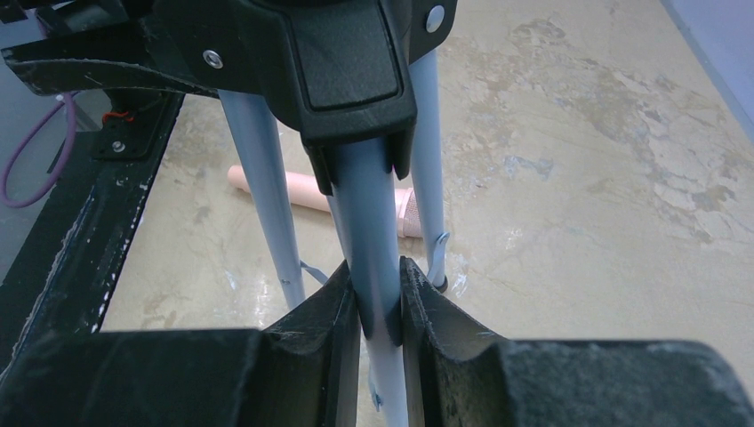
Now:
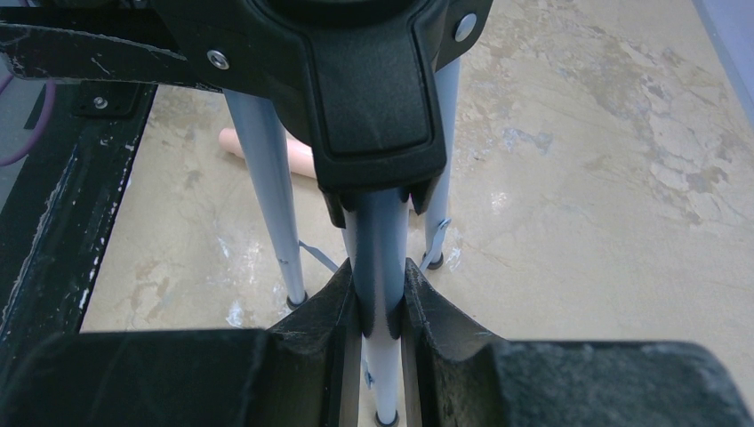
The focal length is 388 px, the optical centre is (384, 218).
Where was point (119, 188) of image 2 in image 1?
[132, 225]
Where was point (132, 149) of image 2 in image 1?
[146, 188]
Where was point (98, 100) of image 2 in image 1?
[116, 144]
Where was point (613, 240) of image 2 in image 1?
[622, 261]
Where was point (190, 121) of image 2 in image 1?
[201, 160]
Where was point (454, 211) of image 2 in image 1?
[459, 237]
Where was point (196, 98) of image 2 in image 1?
[208, 139]
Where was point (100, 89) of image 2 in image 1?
[118, 134]
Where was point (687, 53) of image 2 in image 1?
[680, 79]
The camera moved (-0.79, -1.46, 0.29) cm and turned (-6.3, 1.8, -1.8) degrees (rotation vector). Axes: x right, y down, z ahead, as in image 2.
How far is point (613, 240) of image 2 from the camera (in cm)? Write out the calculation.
Same point in image 1: (622, 261)
Lens distortion: small
With the camera's turn undone = (622, 261) rotated by (6.3, -1.8, 1.8) degrees = (603, 225)
Disparity in y = 225 - 240 = -15 px
Pixels from centre = 225 - 218 = 7 px
Depth = (focal length × move down - pixels from centre × move ahead) / disparity = (388 × (-1.46) - 7 × 0.29) / (-15) = (-566.48 - 2.03) / (-15) = -568.51 / (-15) = 37.9 cm
